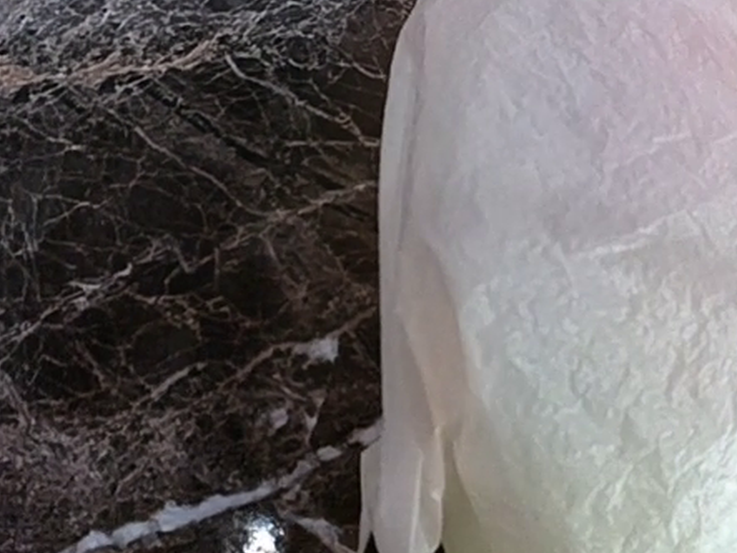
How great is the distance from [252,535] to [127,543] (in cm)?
2.9

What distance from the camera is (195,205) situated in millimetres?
121

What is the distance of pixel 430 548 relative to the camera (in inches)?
3.17

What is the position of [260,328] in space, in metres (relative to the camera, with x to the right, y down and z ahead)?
(-0.024, 0.012, 0.127)

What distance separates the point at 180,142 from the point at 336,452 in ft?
0.27

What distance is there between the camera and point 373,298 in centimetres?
14.1

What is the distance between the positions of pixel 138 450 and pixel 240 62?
0.09 metres

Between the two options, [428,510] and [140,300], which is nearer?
[428,510]

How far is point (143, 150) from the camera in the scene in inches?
4.59

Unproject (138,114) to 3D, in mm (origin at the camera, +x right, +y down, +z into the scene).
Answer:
(-51, -35, 116)

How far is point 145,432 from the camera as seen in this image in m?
0.11

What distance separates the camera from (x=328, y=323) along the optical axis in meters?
0.14

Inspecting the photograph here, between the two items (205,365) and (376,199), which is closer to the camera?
(205,365)

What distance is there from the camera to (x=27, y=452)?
10.1 centimetres

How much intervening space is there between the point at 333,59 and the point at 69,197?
0.07 meters

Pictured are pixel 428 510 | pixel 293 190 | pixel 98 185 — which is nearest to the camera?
pixel 428 510

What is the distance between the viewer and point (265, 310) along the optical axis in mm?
128

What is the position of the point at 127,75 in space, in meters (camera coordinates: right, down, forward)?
(-0.055, -0.044, 0.115)

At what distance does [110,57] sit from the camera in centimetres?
11.3

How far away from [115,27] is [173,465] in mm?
99

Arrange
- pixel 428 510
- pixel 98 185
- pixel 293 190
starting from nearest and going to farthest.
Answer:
pixel 428 510 < pixel 98 185 < pixel 293 190

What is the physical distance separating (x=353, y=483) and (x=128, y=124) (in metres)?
0.10

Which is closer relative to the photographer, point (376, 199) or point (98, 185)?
point (98, 185)
